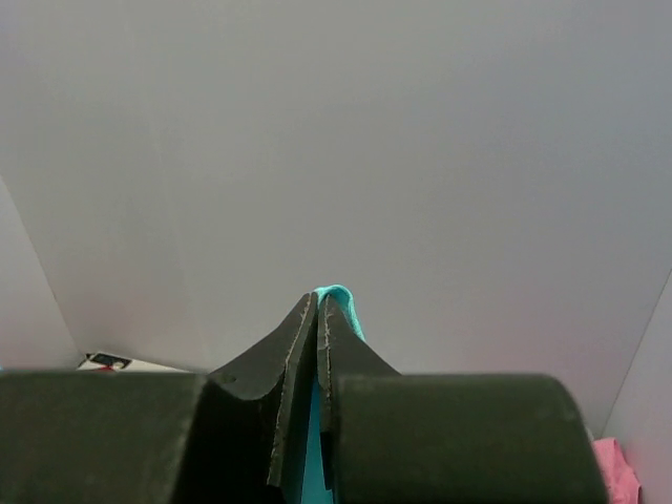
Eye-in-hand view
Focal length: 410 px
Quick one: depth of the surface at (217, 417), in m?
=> 0.034 m
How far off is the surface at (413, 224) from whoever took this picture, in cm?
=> 65.1 cm
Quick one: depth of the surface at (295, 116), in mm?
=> 623 mm
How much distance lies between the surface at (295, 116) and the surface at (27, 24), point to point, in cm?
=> 47.8 cm
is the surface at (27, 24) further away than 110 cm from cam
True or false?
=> false
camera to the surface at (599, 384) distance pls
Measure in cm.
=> 69.1 cm
